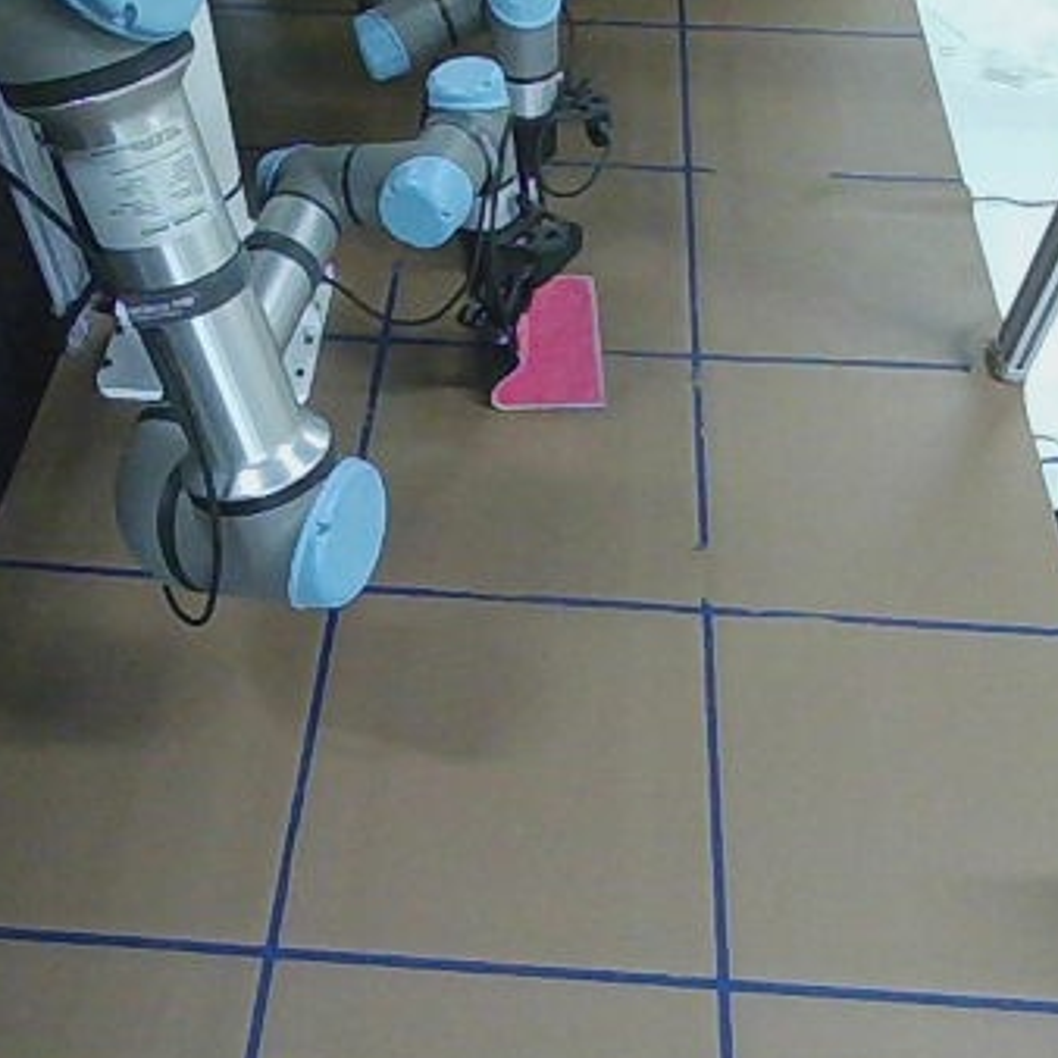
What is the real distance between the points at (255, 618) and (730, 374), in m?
0.667
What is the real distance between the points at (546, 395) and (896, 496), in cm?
43.0
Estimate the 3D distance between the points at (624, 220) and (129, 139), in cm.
108.0
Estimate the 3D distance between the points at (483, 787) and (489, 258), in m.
0.549
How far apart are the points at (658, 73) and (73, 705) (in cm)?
137.3
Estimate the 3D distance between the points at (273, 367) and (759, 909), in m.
0.636
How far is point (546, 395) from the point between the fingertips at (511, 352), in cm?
8.7
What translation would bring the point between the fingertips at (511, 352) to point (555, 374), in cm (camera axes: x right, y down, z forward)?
5.6, 0.6, 8.9
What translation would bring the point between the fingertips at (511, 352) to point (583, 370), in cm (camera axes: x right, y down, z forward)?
9.2, 0.1, 9.5
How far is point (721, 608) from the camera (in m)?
1.237
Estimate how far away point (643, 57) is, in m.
1.877
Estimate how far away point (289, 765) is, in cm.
113.1
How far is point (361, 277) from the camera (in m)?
1.554
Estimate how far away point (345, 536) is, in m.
0.863
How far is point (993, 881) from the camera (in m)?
1.064
